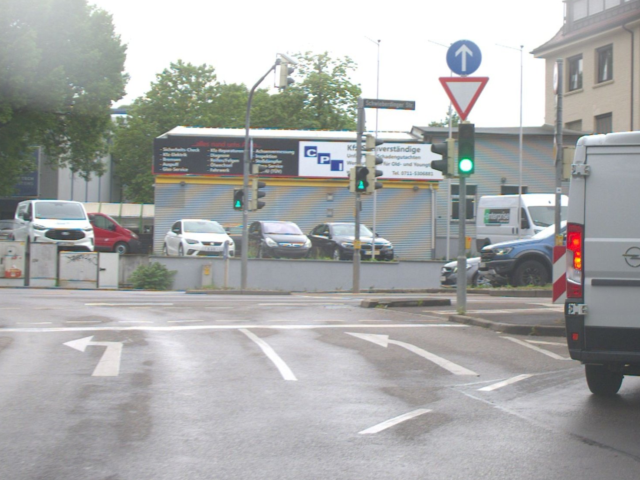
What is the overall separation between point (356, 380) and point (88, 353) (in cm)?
332

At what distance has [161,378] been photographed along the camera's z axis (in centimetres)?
1297

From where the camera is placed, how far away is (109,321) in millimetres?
20430

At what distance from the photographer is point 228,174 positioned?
210 ft

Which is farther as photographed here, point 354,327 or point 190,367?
point 354,327

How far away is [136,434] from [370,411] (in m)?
2.06

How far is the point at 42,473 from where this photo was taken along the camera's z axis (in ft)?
27.1

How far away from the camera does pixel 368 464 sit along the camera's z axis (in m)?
8.83

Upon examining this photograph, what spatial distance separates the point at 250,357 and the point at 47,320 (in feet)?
19.5

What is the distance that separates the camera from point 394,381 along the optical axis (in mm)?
13281

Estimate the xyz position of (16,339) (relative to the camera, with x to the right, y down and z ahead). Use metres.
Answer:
(-3.42, 1.12, 16.75)

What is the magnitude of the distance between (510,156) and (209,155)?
14.7 m

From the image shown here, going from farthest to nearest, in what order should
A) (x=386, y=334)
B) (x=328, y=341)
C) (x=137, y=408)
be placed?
(x=386, y=334), (x=328, y=341), (x=137, y=408)

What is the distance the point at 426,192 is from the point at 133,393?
53000 millimetres

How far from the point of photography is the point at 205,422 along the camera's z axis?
1030 cm

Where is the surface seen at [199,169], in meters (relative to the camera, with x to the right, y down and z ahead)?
(-5.19, -3.02, 64.09)

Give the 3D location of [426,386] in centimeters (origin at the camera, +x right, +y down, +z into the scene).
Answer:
(92, 126, 1285)

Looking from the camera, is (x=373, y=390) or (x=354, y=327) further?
(x=354, y=327)

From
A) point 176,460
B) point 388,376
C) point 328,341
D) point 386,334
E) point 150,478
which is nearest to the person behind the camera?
point 150,478

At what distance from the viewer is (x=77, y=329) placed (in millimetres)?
18748

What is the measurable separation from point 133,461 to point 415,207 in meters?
56.0

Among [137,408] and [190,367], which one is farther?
[190,367]

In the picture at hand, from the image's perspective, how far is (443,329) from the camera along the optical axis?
19468 mm
